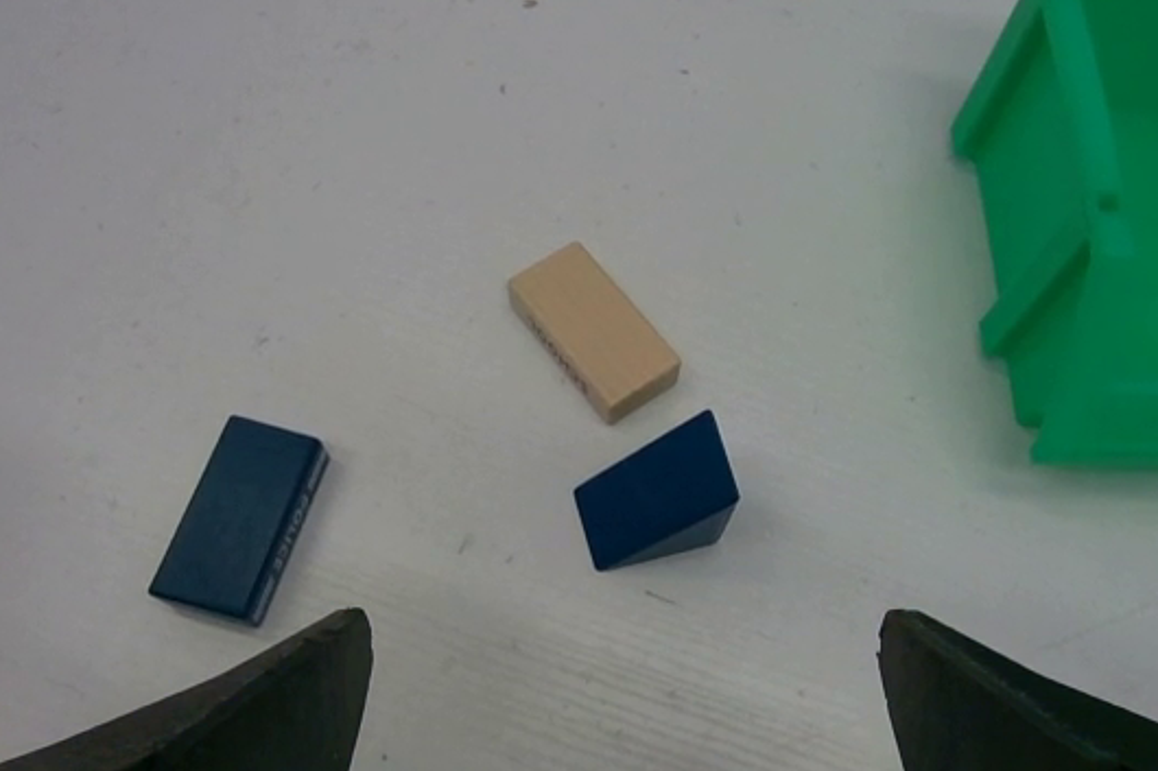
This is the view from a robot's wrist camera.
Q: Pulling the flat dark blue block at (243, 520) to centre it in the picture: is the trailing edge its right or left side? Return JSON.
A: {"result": "left"}
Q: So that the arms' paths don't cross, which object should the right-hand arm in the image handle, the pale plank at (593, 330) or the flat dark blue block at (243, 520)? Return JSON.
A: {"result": "the pale plank"}
